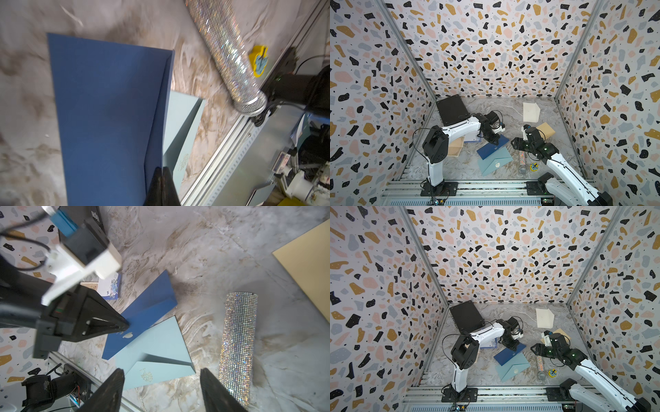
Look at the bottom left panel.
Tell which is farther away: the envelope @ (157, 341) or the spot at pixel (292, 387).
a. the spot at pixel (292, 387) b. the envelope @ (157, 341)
b
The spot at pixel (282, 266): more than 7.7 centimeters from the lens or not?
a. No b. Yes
b
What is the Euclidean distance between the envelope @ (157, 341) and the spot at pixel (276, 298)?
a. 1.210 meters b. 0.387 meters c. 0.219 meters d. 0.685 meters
c
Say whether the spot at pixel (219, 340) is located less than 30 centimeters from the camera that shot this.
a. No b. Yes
b
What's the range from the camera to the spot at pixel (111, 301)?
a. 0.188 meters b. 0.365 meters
b
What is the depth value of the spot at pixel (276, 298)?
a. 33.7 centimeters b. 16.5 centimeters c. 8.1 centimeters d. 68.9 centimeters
b
